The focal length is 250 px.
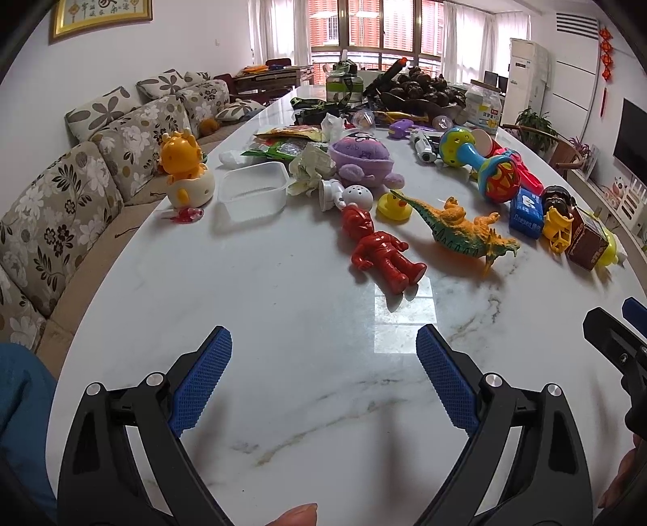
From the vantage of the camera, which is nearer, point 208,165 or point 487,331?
point 487,331

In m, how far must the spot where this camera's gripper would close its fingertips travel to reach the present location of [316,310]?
0.041

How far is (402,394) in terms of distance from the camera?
0.420 ft

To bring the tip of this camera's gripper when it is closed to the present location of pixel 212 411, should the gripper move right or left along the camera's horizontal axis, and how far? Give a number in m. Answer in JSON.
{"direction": "left", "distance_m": 0.068}

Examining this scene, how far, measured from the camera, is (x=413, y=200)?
0.681ft

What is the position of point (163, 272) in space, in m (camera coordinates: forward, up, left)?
(0.197, -0.007, 0.151)

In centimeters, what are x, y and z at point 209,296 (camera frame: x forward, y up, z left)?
(18.0, -2.5, 9.1)

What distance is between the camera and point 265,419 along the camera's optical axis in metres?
0.120

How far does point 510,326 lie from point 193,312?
24.8 cm

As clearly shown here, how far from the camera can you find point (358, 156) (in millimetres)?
239

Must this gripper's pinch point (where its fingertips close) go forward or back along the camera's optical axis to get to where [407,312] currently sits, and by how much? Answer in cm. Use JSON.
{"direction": "forward", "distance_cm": 3.6}

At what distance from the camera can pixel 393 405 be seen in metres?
0.124

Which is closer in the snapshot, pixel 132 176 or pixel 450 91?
pixel 450 91

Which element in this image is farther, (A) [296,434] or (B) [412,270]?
(B) [412,270]

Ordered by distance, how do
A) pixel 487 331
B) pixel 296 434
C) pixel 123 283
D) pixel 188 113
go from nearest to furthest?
pixel 296 434 < pixel 487 331 < pixel 123 283 < pixel 188 113

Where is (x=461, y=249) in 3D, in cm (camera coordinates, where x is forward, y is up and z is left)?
(17.8, 1.2, -11.1)

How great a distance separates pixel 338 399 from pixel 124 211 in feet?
4.456

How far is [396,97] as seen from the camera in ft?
1.441

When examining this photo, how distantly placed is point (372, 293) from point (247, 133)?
451mm

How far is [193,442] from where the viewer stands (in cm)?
10.5

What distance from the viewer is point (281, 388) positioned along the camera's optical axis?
13.4 cm

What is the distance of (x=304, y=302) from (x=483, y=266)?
0.161 meters

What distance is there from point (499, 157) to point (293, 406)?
1.055ft

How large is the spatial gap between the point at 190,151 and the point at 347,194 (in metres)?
0.173

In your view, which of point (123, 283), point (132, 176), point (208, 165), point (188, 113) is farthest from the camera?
point (188, 113)

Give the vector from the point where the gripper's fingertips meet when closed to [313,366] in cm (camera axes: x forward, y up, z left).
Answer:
(1.3, -2.8, 0.6)

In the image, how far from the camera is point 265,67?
2.278 metres
